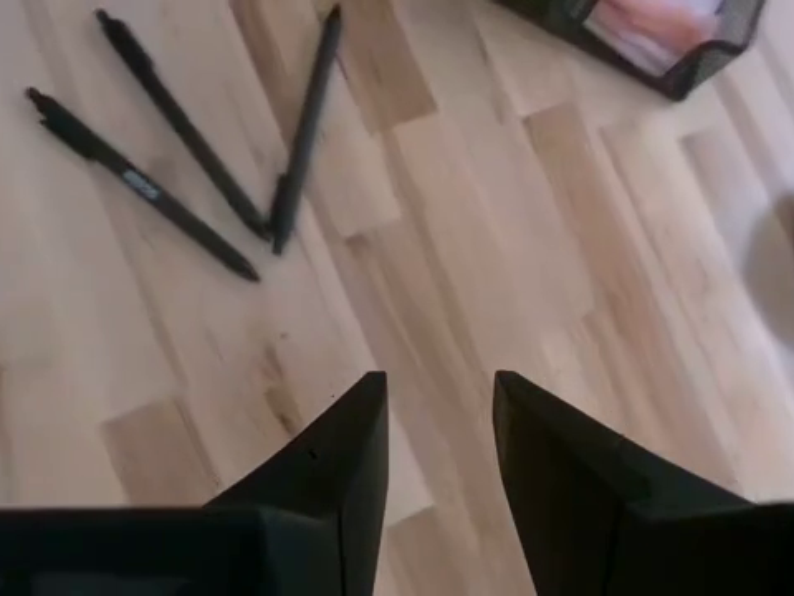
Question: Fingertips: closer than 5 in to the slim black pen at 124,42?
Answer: No.

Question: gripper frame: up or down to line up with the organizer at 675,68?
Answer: up

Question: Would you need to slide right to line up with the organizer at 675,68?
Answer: Yes.

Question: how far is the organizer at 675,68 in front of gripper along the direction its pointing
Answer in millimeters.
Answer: 239

